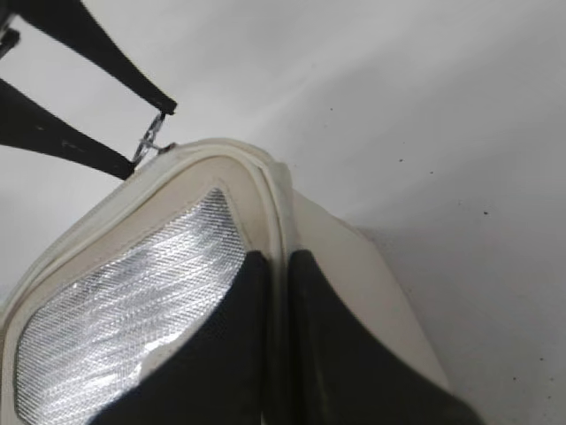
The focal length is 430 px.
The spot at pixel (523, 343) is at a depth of 191 mm.
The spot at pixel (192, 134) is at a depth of 309 mm.
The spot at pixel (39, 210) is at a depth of 353 mm.
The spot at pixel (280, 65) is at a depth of 293 mm.
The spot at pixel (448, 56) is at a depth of 244 mm.
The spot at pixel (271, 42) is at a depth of 301 mm.
